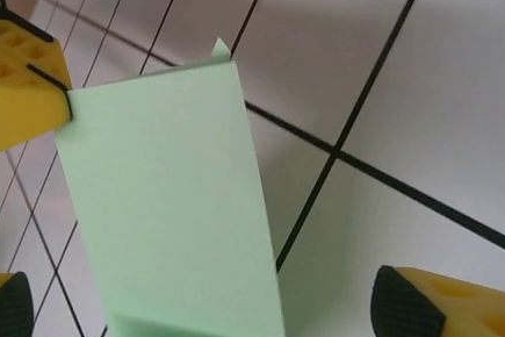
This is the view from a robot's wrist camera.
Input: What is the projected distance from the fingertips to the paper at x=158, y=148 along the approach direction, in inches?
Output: about 3.1 inches
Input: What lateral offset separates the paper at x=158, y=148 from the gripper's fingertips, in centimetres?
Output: left: 1.5 centimetres
